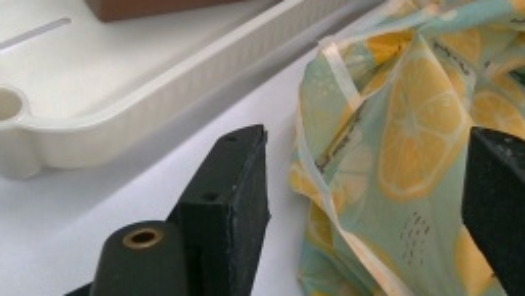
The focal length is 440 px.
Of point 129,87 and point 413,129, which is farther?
point 129,87

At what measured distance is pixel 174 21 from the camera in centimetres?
23.6

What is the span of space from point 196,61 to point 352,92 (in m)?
0.065

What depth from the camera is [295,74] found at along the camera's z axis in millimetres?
242

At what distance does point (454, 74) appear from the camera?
7.20 inches

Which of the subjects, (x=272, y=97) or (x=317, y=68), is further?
(x=272, y=97)

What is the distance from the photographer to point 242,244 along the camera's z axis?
0.264 feet

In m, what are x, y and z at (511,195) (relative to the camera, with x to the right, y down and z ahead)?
(0.046, 0.009, 0.076)

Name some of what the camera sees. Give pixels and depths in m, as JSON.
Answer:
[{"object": "cloth", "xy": [399, 125], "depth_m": 0.145}]

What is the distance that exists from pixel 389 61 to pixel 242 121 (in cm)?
7.6

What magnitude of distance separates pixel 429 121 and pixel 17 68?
0.555 ft

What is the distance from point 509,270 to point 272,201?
12.9cm

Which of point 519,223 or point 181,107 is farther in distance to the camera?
point 181,107

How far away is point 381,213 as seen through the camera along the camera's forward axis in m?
0.148

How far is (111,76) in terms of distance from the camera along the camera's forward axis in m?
0.209

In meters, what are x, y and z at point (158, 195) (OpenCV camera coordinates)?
(-0.042, 0.019, 0.187)

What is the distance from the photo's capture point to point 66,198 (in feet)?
0.585

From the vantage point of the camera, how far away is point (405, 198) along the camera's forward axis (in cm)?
13.6
